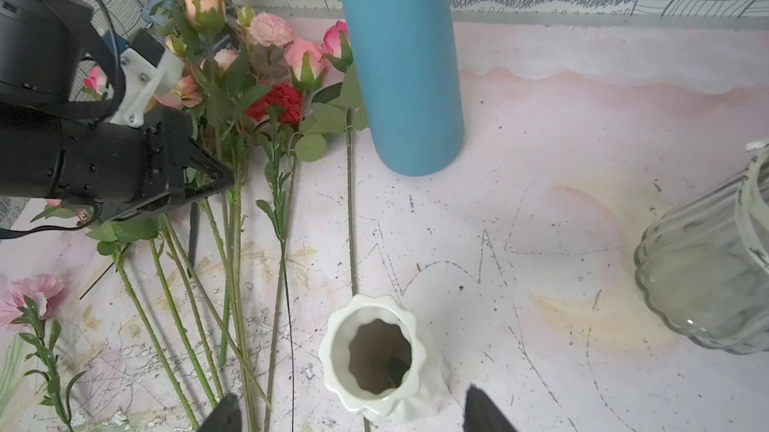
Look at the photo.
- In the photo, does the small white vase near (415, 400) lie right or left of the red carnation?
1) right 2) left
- 1
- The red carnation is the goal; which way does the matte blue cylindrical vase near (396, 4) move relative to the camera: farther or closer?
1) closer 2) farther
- 2
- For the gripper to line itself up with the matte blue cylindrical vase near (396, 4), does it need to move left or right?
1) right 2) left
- 1
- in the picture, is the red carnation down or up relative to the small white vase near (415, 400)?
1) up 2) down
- 1
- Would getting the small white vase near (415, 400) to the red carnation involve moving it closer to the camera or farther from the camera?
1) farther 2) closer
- 1
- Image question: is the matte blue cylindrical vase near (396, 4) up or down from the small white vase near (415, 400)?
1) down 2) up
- 2
